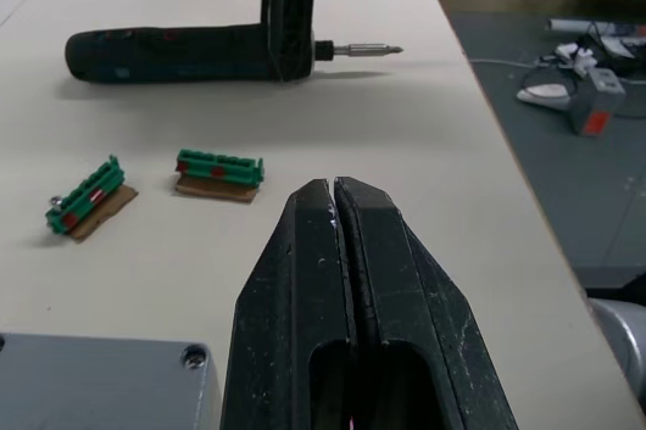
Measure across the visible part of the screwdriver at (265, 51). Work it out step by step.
True span ≈ 24.0 cm
Opposite edges: (66, 56), (401, 49)
Span in the image = √((401 − 66)² + (56 − 49)²) = 335 px
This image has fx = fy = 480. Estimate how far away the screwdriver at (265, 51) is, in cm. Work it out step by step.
Distance = focal length × true span ÷ span in the image = 480 × 24.0 ÷ 335 = 34.4 cm
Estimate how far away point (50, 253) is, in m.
0.240
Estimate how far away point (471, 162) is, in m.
0.291
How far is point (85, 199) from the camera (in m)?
0.240
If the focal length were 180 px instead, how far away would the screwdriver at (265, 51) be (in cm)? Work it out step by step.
Distance = focal length × true span ÷ span in the image = 180 × 24.0 ÷ 335 = 12.9 cm
